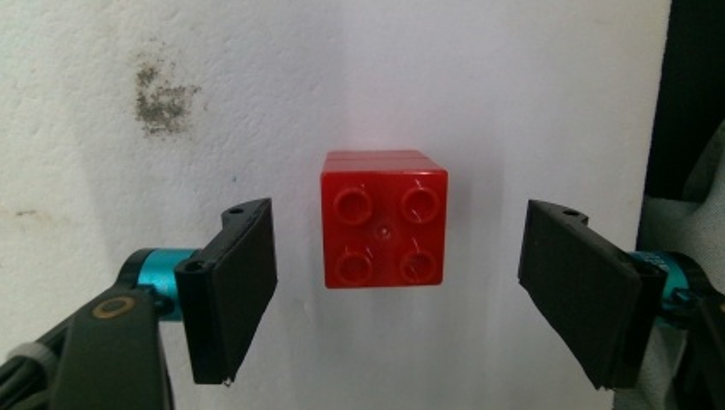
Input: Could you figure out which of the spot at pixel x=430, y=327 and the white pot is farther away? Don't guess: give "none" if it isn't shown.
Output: none
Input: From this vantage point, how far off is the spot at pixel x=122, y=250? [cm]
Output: 13.2 cm
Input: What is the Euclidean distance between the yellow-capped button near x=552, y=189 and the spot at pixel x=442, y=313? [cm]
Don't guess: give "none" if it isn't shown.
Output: none
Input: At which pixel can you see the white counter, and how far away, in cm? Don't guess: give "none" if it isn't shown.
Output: x=515, y=87, 12.2 cm
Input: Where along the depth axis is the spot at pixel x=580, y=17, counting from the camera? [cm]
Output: 11.7 cm
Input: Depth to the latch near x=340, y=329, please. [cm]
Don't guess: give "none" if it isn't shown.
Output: none
